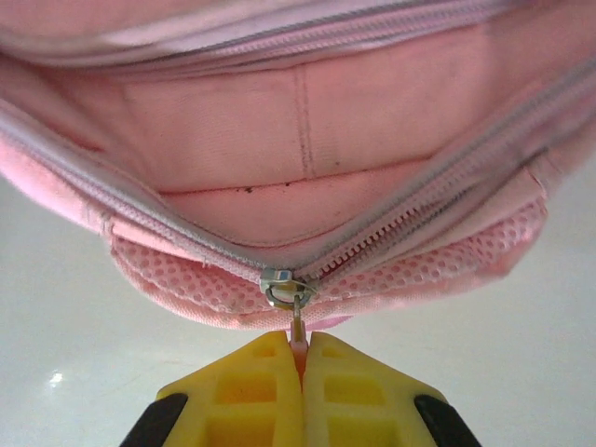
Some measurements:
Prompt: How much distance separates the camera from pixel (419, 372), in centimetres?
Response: It's about 18.5cm away.

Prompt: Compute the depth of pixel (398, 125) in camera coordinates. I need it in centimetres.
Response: That's 16.2cm.

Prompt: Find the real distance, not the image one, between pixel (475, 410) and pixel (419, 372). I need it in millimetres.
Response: 33mm

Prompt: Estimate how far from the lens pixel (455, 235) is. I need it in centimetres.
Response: Depth: 14.8cm.

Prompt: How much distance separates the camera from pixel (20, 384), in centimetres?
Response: 20.9cm from the camera.

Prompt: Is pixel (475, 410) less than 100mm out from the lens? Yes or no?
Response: no

